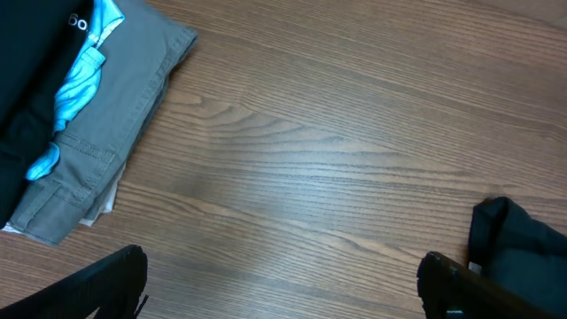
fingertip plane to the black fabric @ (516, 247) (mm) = 200
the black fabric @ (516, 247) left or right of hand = right
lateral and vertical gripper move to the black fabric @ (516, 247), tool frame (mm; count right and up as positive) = [289, -180]
